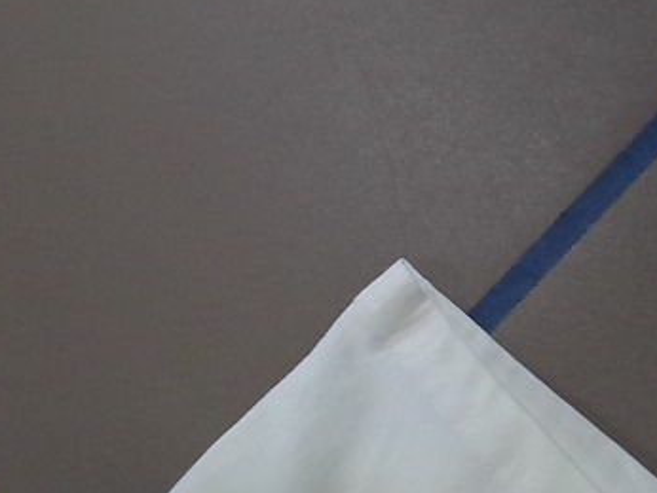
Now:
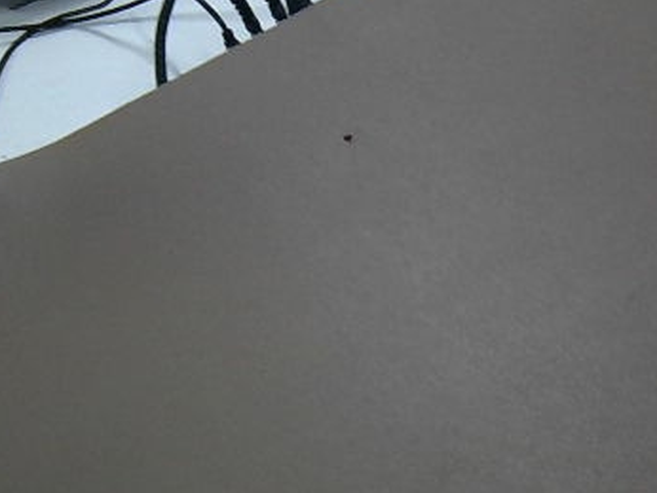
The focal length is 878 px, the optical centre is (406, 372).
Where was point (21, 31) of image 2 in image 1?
out of view
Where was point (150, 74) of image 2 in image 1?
out of view
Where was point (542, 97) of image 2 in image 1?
out of view
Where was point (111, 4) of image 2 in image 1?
out of view
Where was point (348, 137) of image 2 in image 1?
out of view
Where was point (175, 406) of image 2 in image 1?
out of view
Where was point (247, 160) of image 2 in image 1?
out of view
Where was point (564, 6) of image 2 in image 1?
out of view
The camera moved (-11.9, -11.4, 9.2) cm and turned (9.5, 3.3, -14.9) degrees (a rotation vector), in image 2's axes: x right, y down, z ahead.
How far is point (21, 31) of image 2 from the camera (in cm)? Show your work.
Same point in image 1: out of view, so can't triangulate
Depth: about 58.0 cm
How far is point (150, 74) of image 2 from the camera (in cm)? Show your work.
Same point in image 1: out of view, so can't triangulate
Depth: about 54.2 cm
